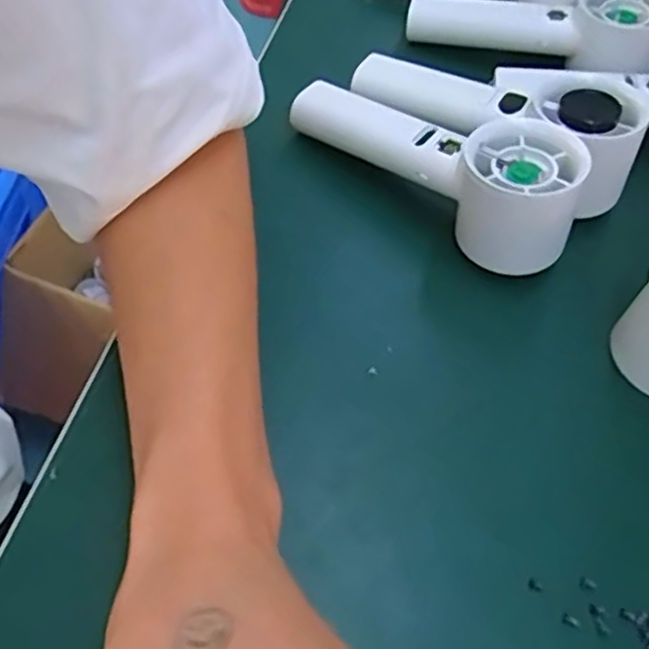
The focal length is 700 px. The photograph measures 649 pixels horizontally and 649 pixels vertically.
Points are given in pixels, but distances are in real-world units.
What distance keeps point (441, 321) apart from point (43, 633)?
0.691 feet

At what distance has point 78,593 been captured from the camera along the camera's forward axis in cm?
25.3

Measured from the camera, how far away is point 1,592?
0.252 meters

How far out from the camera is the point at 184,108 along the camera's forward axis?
0.836 feet

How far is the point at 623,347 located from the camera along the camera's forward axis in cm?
33.1

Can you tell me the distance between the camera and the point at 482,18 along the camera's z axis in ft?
1.412

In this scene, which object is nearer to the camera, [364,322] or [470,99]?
[364,322]

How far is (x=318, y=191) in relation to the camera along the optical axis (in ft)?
1.263

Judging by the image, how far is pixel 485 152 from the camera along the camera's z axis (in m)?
0.328

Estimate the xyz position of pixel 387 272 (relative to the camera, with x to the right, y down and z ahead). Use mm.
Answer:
(33, -27, 358)

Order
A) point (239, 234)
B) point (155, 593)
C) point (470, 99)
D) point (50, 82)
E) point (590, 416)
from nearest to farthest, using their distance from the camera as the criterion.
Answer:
1. point (155, 593)
2. point (50, 82)
3. point (239, 234)
4. point (590, 416)
5. point (470, 99)

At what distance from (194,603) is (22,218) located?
76.5cm

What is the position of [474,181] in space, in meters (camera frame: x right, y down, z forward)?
(0.068, -0.065, 0.313)

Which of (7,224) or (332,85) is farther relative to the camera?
(7,224)

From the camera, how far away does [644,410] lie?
12.73 inches

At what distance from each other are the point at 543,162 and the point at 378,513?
0.177m

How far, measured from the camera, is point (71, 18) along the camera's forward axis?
201 millimetres

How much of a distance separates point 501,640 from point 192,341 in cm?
15.5

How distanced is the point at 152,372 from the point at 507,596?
0.512 ft

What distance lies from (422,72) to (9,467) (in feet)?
1.127

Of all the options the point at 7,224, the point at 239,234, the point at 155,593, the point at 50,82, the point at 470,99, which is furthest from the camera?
the point at 7,224

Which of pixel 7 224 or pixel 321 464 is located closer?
pixel 321 464

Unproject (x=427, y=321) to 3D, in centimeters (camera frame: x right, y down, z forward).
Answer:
(5.1, -0.2, 34.2)
